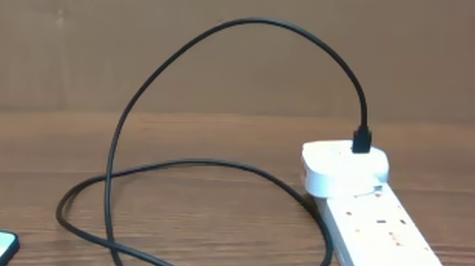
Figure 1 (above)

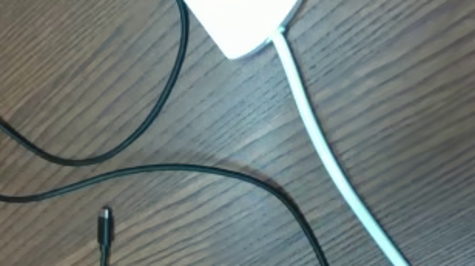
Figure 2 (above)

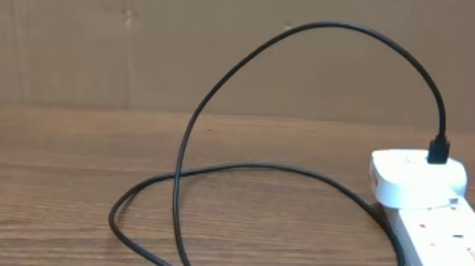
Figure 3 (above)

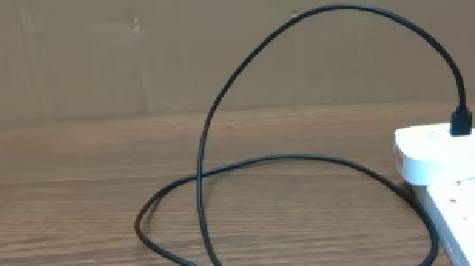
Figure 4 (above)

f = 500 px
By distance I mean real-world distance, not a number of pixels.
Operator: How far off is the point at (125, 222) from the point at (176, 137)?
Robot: 0.164 meters
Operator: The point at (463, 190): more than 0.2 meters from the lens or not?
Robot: yes
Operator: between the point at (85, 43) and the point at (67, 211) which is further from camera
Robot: the point at (85, 43)
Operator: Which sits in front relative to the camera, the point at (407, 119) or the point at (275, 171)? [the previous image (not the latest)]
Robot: the point at (275, 171)
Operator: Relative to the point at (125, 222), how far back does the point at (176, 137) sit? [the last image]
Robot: 0.144 meters
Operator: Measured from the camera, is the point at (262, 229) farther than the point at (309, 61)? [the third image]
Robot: no
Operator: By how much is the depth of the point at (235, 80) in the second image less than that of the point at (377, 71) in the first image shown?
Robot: 0.285 meters
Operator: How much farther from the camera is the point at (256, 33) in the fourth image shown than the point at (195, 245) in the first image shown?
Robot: 0.200 meters
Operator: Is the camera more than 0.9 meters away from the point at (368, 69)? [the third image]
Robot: no
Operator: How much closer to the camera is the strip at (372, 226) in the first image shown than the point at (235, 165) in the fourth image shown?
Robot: 0.115 meters
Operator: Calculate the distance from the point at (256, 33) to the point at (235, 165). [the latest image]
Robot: 0.178 meters
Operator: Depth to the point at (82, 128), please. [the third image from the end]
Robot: 0.371 meters
